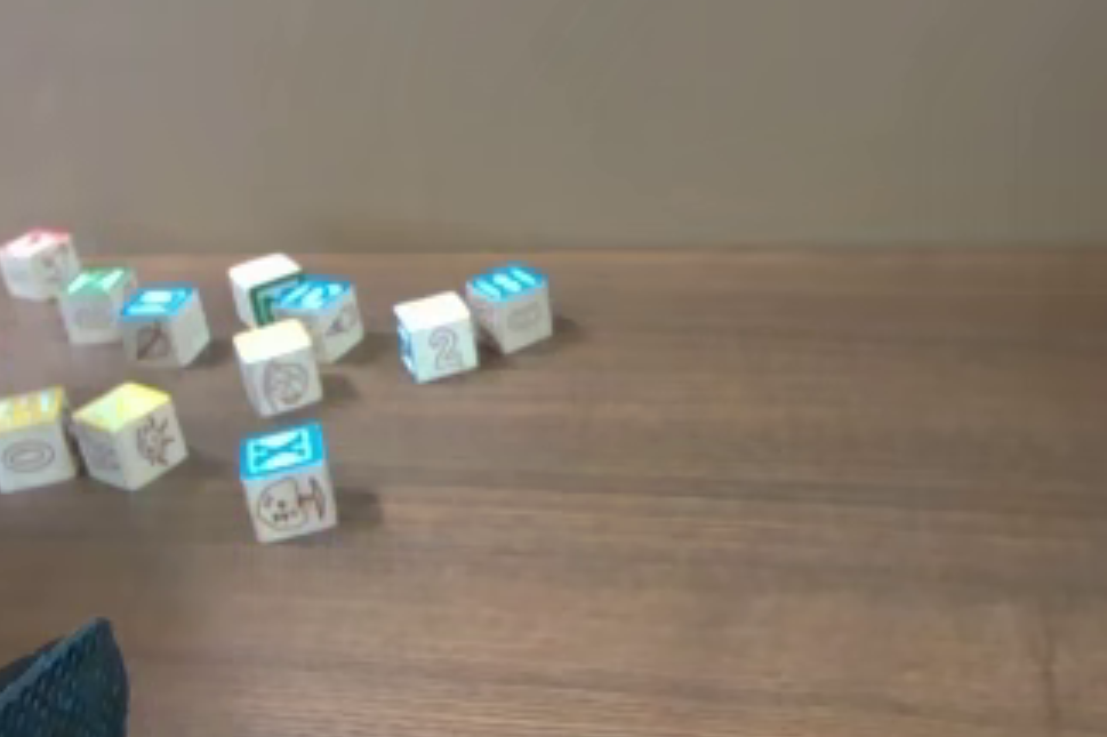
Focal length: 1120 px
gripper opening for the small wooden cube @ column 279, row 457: 3 centimeters
